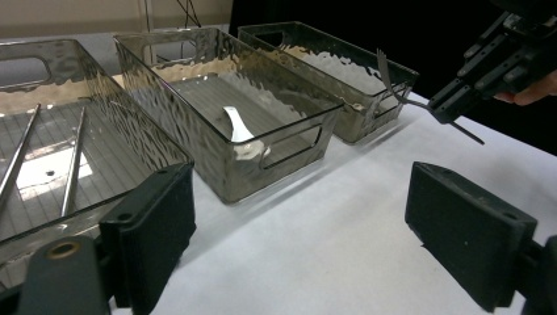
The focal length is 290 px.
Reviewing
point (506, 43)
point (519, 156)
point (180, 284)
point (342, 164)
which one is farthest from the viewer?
point (519, 156)

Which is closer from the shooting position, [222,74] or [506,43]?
[506,43]

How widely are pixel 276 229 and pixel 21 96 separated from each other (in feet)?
1.076

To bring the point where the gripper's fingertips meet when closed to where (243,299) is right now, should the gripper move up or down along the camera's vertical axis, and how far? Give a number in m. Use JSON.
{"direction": "down", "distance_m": 0.097}

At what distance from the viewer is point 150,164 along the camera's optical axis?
28.0cm

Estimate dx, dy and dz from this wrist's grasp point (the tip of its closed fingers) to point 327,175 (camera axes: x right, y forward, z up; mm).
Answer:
(48, 220, -13)

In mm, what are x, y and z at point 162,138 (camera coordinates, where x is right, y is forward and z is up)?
(-94, 230, 16)

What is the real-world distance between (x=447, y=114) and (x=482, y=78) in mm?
44

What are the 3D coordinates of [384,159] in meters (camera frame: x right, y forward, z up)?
(0.140, 0.378, -0.002)

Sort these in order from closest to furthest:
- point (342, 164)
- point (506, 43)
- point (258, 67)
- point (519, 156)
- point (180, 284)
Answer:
point (180, 284)
point (506, 43)
point (342, 164)
point (258, 67)
point (519, 156)

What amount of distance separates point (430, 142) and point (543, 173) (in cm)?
16.6

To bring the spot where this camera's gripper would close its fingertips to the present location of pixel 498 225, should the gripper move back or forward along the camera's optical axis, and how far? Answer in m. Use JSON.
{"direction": "back", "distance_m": 0.047}

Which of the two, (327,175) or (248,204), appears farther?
(327,175)

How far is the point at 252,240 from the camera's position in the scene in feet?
0.817

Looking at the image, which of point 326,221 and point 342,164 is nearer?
point 326,221

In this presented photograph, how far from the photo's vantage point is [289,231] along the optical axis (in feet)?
0.865

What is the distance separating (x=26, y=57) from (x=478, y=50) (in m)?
0.467

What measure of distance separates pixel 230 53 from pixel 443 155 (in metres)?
0.351

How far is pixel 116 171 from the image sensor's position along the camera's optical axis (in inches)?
11.04

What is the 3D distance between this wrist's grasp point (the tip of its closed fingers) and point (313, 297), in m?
0.146

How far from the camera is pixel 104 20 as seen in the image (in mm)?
1069

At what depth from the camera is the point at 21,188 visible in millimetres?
248

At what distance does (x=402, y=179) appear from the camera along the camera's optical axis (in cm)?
35.1

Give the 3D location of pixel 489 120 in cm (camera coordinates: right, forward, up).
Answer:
(53.9, 72.3, 9.6)

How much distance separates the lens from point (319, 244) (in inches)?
10.12

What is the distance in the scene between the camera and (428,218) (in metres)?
0.089

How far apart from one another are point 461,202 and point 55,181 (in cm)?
31.2
